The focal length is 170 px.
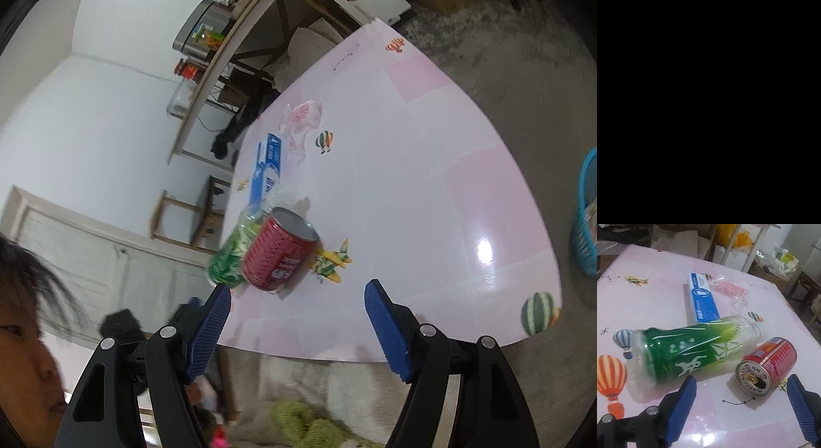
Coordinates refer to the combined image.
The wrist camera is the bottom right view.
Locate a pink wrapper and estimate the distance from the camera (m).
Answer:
(732, 291), 0.435 m

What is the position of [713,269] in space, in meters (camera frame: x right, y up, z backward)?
(0.009, 0.234, -0.566)

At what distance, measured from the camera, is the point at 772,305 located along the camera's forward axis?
0.482m

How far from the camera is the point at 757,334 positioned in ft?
0.856

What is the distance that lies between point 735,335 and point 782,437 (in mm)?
162

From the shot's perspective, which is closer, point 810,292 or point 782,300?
point 782,300

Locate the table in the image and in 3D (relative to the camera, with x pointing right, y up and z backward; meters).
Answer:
(769, 424), at (0.079, -0.125, -0.200)

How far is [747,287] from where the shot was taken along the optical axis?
1.744 ft

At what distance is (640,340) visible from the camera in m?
0.170

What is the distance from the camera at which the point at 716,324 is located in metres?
0.233

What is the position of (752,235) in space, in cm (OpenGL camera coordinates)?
(50.3, 130.9, -184.4)

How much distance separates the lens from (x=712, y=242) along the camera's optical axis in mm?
1507

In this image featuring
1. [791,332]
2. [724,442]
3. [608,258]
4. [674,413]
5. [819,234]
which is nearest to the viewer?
[674,413]

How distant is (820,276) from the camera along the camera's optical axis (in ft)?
5.400

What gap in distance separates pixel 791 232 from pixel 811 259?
61.2 cm

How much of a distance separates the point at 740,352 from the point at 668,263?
427mm

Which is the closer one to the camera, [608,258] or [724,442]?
[724,442]

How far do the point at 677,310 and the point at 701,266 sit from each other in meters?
0.298

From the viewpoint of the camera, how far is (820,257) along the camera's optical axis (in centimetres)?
146.3
